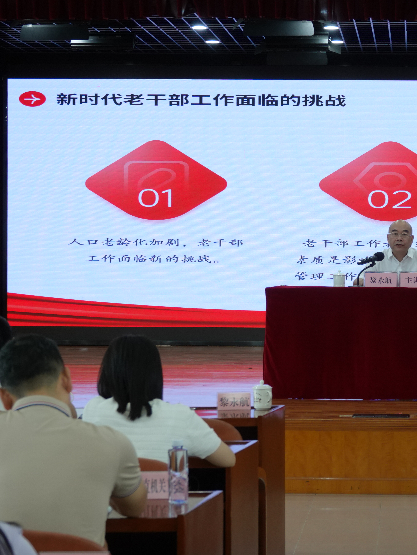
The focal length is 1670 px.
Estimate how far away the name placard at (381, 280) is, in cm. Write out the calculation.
Opposite edges: (364, 279), (398, 279)
Physical span ≈ 23.4 cm
Apparent span = 398 − 364 = 34 px
Distance from the camera = focal length × physical span ÷ apparent span = 1670 × 23.4 ÷ 34 = 1149.4 cm
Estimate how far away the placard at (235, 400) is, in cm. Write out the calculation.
Opposite edges: (217, 401), (250, 400)
Physical span ≈ 14.9 cm
Apparent span = √((250 − 217)² + (401 − 400)²) = 33 px
Distance from the camera = focal length × physical span ÷ apparent span = 1670 × 14.9 ÷ 33 = 754.0 cm
